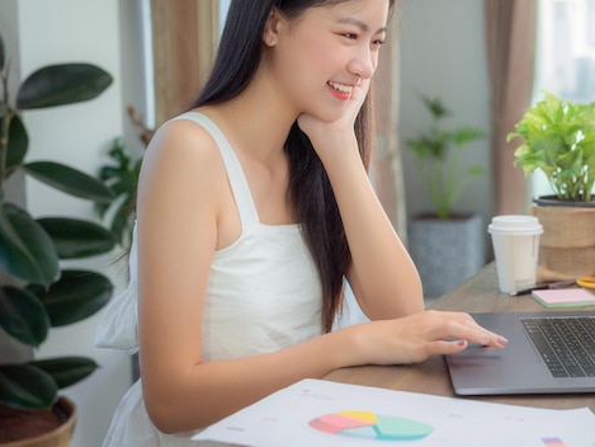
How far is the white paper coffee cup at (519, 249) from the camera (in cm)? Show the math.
Edge pixels: (515, 214), (515, 293)
Physical size ≈ 14.9 cm
Size in the image = 293 − 214 = 79 px
Focal length ≈ 950 px
Depth = focal length × physical size ÷ size in the image = 950 × 14.9 ÷ 79 = 179.2 cm
